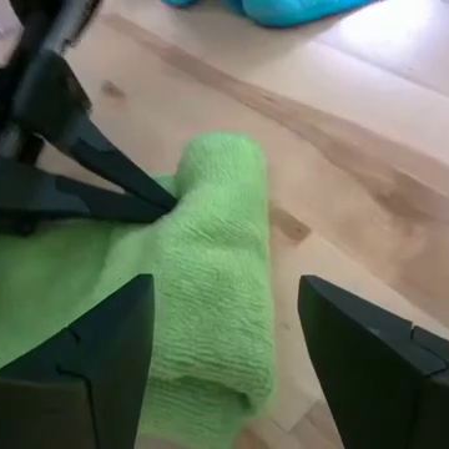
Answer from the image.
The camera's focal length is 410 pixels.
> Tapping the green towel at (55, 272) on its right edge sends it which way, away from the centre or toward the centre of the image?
away from the centre
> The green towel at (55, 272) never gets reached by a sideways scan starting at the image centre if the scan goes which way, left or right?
right
